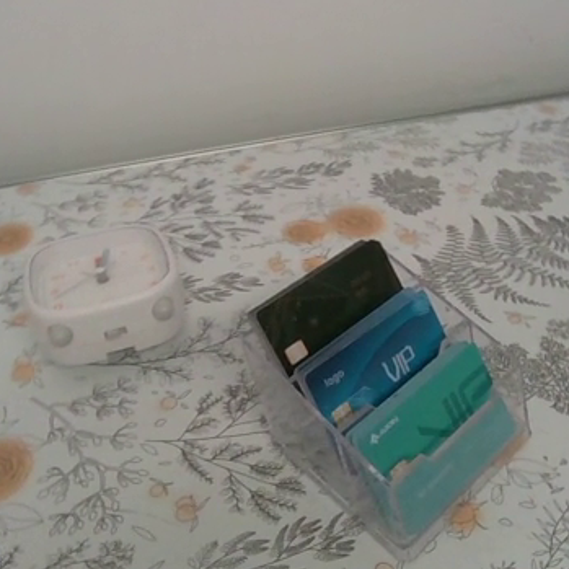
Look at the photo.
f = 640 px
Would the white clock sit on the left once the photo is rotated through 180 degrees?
no
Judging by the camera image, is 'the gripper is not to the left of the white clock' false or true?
true
